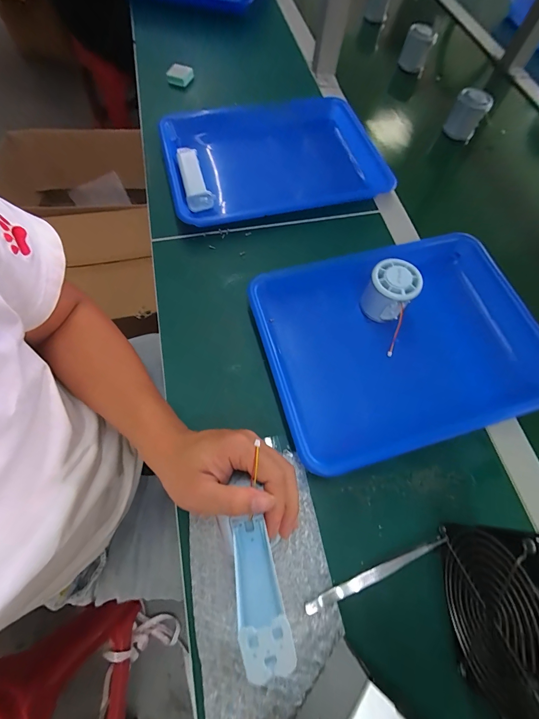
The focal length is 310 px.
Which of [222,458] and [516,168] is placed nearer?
[222,458]

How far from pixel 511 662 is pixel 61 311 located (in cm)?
48.4

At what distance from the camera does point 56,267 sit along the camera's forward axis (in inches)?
12.08

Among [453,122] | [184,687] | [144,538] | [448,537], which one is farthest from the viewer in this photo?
[184,687]

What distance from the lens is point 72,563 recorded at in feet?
1.06

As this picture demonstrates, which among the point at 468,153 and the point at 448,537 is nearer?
the point at 448,537

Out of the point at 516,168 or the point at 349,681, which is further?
the point at 516,168

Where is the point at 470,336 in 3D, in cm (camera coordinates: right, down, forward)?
(25.7, -3.0, 39.5)

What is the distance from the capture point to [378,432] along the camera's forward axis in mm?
333

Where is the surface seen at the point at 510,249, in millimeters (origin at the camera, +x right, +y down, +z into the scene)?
(654, -298, 838)

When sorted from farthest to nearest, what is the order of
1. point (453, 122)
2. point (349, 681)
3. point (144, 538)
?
point (453, 122) > point (144, 538) > point (349, 681)

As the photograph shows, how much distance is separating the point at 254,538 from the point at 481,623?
18.9 centimetres

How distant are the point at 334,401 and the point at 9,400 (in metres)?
0.30

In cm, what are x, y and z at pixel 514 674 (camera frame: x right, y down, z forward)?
(16.8, 21.5, 21.2)

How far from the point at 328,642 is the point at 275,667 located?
0.15 m

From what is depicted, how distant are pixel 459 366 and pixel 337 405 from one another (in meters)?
0.16

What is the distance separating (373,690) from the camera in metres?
0.20

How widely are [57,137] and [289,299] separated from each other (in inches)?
49.68

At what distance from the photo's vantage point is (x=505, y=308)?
15.36 inches

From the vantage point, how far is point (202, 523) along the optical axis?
30.0 centimetres

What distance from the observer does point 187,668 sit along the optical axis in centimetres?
82.9

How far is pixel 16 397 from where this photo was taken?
0.23m

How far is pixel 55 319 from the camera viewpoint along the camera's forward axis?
0.33 metres
